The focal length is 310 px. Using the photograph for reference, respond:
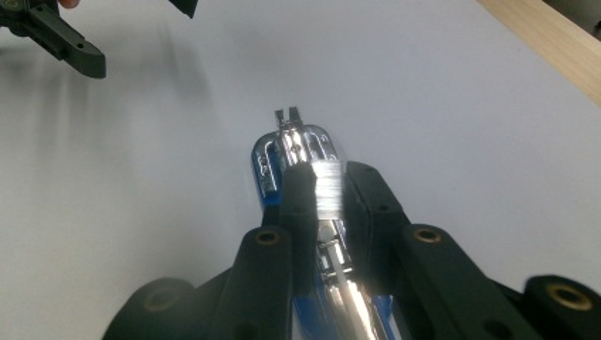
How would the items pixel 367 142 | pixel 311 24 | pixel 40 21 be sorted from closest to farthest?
pixel 40 21 → pixel 367 142 → pixel 311 24

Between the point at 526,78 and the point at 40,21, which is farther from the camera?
the point at 526,78

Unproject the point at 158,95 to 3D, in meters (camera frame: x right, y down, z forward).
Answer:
(-0.122, -0.064, 0.264)

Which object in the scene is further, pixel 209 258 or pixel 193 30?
pixel 193 30

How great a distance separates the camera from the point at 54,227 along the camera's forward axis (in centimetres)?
19.9

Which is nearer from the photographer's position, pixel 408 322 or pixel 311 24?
pixel 408 322

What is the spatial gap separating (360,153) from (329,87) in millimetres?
73

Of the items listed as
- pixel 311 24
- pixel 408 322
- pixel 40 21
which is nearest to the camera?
pixel 408 322

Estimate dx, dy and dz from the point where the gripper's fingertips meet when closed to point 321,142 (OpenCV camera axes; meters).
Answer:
(0.005, -0.025, 0.093)

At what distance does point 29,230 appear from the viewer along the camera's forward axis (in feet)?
0.651

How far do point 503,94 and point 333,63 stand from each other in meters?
0.143

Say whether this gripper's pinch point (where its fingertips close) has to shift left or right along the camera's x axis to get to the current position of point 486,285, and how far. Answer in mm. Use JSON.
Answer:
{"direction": "right", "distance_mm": 24}

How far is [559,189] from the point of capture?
0.200m

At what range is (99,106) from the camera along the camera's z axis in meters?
0.259

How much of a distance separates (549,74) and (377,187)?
0.884 ft

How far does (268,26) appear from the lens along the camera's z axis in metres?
0.316

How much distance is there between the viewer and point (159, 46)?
30.4cm

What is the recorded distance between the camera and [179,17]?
331 millimetres

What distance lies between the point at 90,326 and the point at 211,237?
0.254ft

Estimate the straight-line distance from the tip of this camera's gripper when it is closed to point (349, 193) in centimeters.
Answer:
2.1

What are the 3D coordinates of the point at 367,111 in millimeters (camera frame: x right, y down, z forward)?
(54, -46, 245)

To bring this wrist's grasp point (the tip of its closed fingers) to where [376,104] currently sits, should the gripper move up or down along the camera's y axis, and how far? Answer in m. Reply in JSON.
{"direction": "up", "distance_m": 0.059}

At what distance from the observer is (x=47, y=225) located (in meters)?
0.200

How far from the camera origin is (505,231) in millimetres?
185

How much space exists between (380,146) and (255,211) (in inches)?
3.98

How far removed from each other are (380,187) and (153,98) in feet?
0.783

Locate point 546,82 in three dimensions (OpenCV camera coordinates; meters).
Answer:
(0.205, -0.072, 0.254)
